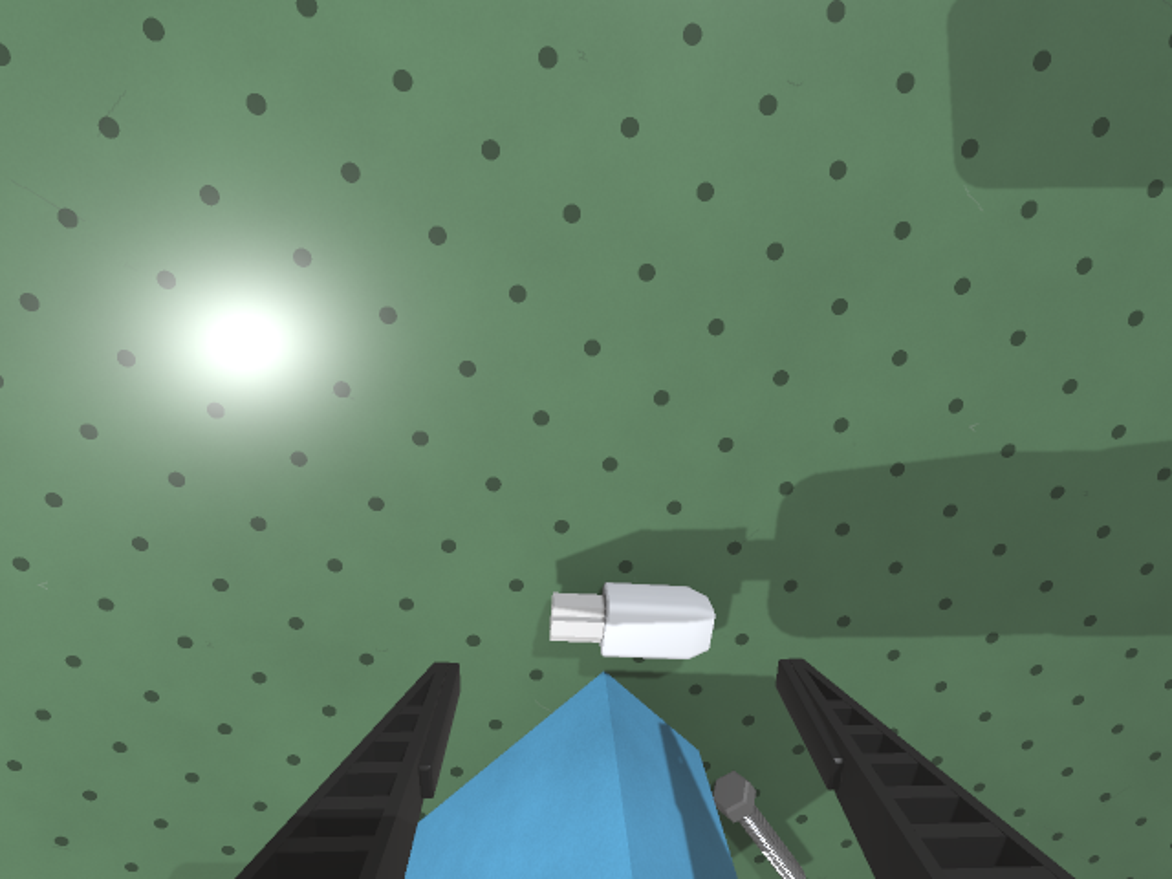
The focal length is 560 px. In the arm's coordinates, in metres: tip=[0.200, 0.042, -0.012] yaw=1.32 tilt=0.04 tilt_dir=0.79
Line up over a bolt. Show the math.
Bolt: at (740, 806)
Going straight down, the gripper lands at: (602, 572)
Gap right in the picture ≈ 0.046 m
Gap up in the picture ≈ -0.080 m
Picture right, in the arm's axes = (cos(yaw), sin(yaw)) = (cos(1.32), sin(1.32)) = (0.248, 0.969)
Picture up, in the arm's axes = (-sin(yaw), cos(yaw)) = (-0.969, 0.248)
Move = gap right × picture right + gap up × picture up = 0.046 × (0.248, 0.969) + (-0.080) × (-0.969, 0.248) = (0.089, 0.025) m
Target = tip + move = (0.200, 0.042) + (0.089, 0.025) = (0.289, 0.067) m
Length of the move = √(0.089² + 0.025²) = 0.092 m
Lined up before the move (within 0.02 m)? 0.092 ≥ 0.02, so no
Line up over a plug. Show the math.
Plug: at (636, 621)
Going straight down, the gripper lands at: (602, 572)
Gap right in the picture ≈ 0.009 m
Gap up in the picture ≈ -0.007 m
Picture right, in the arm's axes = (cos(yaw), sin(yaw)) = (cos(1.32), sin(1.32)) = (0.248, 0.969)
Picture up, in the arm's axes = (-sin(yaw), cos(yaw)) = (-0.969, 0.248)
Move = gap right × picture right + gap up × picture up = 0.009 × (0.248, 0.969) + (-0.007) × (-0.969, 0.248) = (0.009, 0.007) m
Target = tip + move = (0.200, 0.042) + (0.009, 0.007) = (0.209, 0.049) m
Length of the move = √(0.009² + 0.007²) = 0.011 m
Lined up before the move (within 0.02 m)? 0.011 < 0.02, so yes
